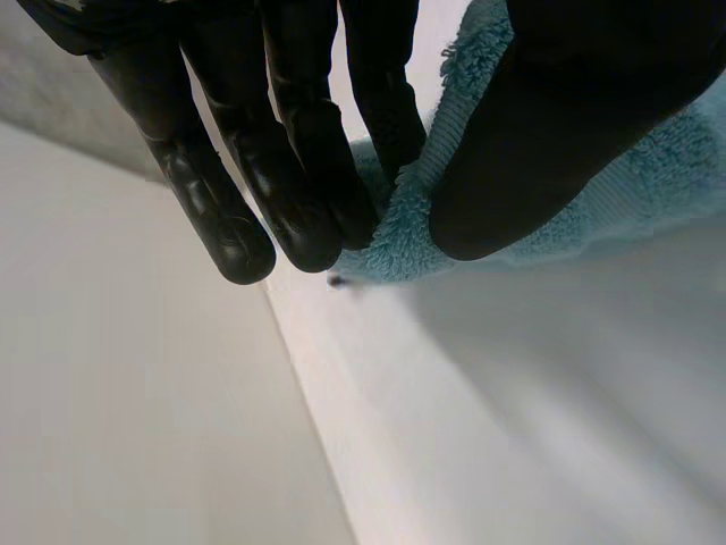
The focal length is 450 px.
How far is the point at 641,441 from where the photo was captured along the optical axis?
215 millimetres

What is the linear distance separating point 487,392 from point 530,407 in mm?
30

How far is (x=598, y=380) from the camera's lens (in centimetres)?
23.2

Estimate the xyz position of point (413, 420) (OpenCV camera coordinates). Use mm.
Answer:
(38, 110, 339)

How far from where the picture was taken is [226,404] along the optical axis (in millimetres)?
484

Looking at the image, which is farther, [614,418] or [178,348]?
[178,348]

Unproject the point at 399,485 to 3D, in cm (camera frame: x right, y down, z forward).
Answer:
(2.8, 16.5, 35.1)

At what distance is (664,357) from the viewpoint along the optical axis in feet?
0.679

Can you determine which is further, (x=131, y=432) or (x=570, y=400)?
(x=131, y=432)

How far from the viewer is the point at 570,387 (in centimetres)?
24.3

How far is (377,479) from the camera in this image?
376mm

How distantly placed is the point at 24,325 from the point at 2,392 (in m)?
0.106

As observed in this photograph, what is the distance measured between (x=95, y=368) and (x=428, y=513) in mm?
349

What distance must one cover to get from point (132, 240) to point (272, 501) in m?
0.447

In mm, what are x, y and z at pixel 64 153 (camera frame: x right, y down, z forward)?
(-412, -168, 606)

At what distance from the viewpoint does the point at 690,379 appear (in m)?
0.199

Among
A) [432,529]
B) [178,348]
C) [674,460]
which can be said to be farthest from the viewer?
[178,348]

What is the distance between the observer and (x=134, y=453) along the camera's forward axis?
37.9cm

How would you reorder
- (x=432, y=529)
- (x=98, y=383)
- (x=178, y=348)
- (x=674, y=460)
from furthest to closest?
(x=178, y=348)
(x=98, y=383)
(x=432, y=529)
(x=674, y=460)

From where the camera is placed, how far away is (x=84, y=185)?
0.629m

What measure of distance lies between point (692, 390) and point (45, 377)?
484 millimetres

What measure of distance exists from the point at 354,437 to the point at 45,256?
1.465 ft
